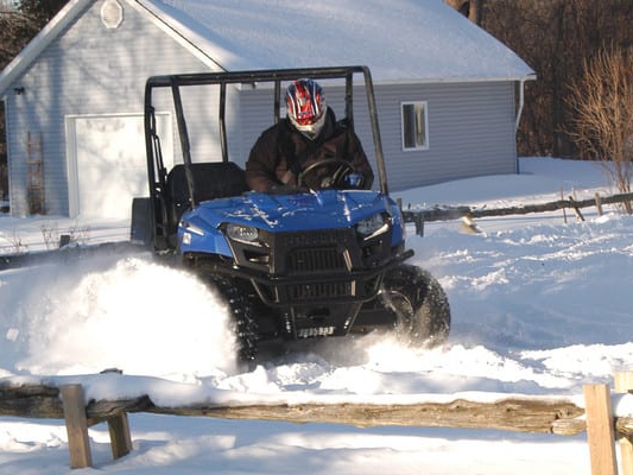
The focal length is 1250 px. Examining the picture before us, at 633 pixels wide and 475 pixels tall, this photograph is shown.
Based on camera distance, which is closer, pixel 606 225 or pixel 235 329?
pixel 235 329

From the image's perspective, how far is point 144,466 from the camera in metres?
6.04

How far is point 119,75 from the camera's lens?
88.1ft

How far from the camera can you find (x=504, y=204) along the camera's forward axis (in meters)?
26.1

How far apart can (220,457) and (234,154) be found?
20062mm

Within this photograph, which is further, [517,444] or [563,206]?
[563,206]

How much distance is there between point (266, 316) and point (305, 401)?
321 centimetres

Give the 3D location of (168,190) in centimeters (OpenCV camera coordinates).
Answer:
(-121, -38, 1016)

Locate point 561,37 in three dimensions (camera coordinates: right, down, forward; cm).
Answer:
(862, -705, 4385)

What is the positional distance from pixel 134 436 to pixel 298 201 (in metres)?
2.65

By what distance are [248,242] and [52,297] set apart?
2.38 metres

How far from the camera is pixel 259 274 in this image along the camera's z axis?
8.49 m

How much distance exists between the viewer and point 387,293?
907 centimetres

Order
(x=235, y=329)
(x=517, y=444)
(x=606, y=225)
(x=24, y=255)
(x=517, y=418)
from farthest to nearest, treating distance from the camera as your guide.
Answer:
1. (x=606, y=225)
2. (x=24, y=255)
3. (x=235, y=329)
4. (x=517, y=444)
5. (x=517, y=418)

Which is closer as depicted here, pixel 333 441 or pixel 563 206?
pixel 333 441

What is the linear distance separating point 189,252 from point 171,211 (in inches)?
45.7

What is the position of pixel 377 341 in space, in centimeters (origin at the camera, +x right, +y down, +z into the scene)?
(46, 78, 937)

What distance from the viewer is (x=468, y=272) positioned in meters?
13.8

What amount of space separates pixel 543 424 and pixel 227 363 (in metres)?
3.60

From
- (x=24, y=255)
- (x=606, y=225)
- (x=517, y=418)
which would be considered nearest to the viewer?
(x=517, y=418)

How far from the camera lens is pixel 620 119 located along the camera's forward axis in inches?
882

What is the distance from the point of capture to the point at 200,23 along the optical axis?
26.7m

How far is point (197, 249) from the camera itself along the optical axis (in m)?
8.90
